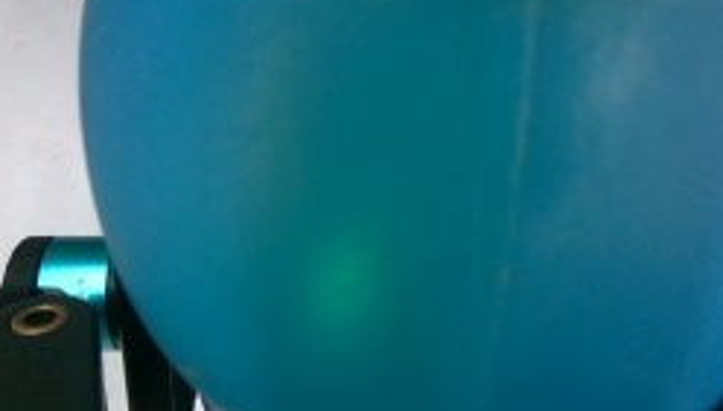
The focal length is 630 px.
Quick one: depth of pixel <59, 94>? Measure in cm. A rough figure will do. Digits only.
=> 33
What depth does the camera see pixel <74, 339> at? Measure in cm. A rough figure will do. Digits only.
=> 7
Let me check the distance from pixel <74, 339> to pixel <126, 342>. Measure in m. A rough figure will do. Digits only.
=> 0.02
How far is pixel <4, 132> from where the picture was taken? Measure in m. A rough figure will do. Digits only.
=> 0.32
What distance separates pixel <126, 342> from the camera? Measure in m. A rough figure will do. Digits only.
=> 0.09
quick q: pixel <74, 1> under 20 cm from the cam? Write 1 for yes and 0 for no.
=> 0
